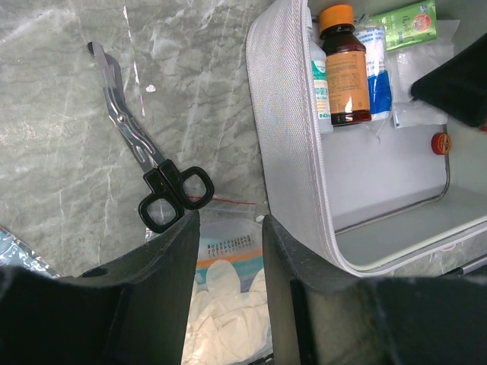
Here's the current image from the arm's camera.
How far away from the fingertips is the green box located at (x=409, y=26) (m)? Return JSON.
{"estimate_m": 0.263}
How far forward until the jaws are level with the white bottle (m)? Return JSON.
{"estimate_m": 0.140}
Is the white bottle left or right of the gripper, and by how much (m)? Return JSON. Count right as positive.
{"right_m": 0.062}
